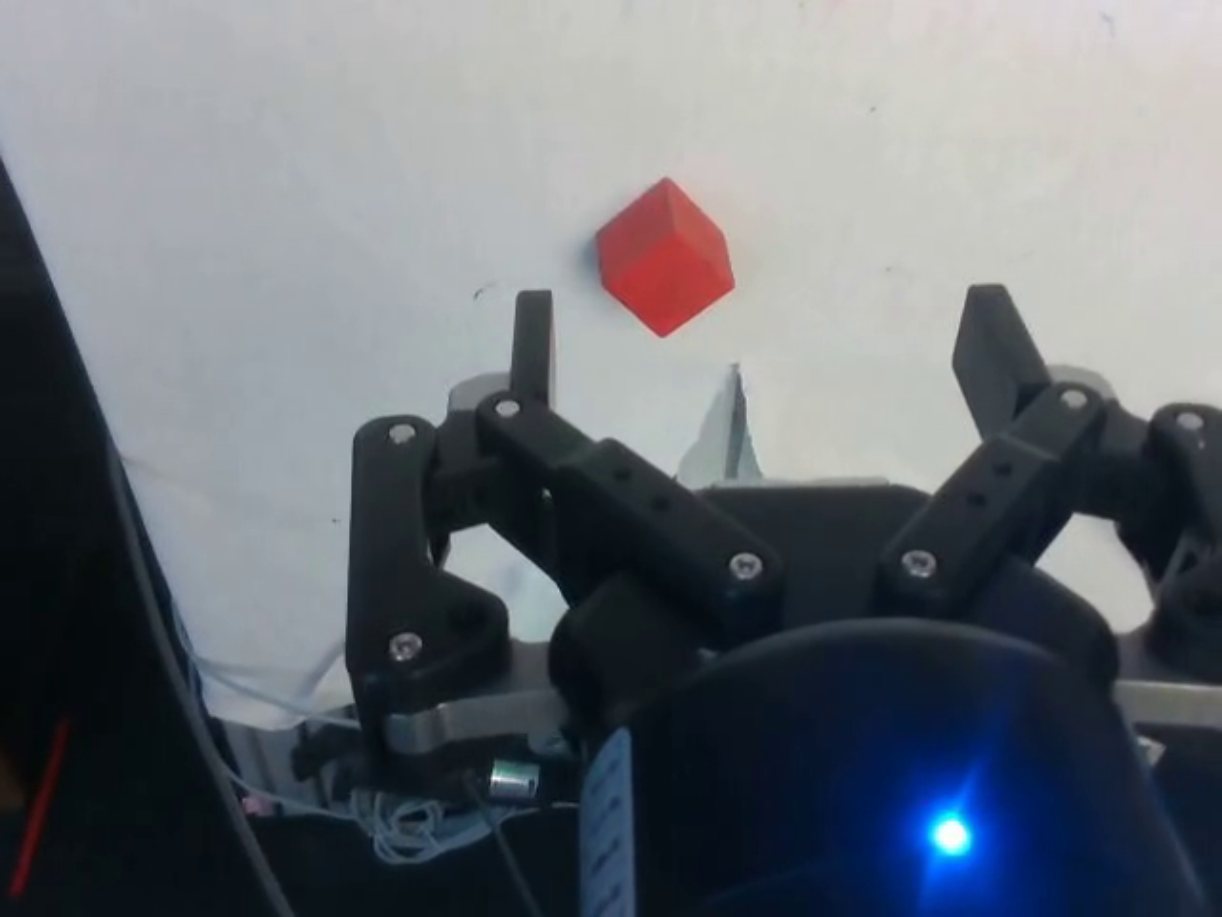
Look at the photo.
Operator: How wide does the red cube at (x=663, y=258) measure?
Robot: 6.5 centimetres
